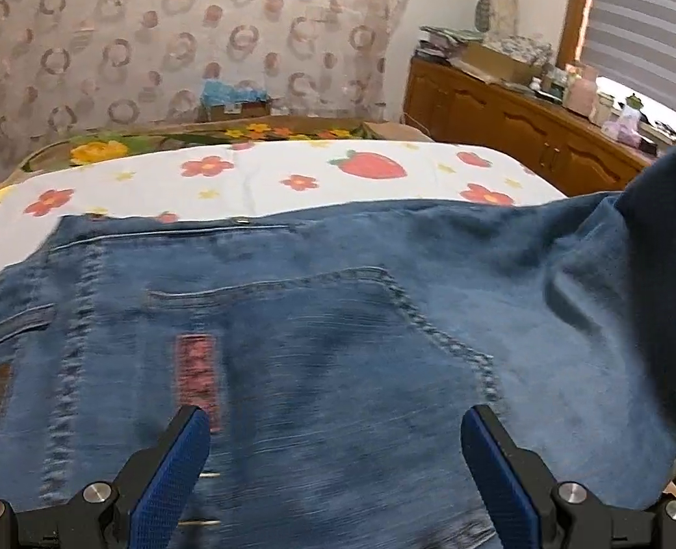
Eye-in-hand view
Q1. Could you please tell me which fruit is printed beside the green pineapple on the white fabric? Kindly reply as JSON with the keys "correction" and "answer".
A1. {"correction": "There is no green pineapple printed on the white fabric.", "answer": "The fruit printed on it is a red strawberry, among flowers."}

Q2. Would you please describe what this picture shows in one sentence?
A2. A gripper is over a piece of blue denim clothing spread on a white printed cloth, with a wooden cabinet and a patterned wall or curtain in the background.

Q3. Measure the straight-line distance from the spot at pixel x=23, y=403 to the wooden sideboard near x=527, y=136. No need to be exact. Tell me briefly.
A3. About 1762 millimetres apart.

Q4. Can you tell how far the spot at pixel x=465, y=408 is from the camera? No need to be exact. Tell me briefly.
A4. The depth is 161 millimetres.

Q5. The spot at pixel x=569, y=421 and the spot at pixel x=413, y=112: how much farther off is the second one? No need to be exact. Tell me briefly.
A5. The spot at pixel x=413, y=112 is 2016 millimetres farther back.

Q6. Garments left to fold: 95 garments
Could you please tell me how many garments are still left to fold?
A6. 95 garments

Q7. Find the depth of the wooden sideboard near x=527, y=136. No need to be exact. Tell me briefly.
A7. The depth is 1485 millimetres.

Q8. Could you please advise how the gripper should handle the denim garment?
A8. Pinch a fold or edge of the fabric firmly and lift it slowly so it doesn't snag or bunch up.

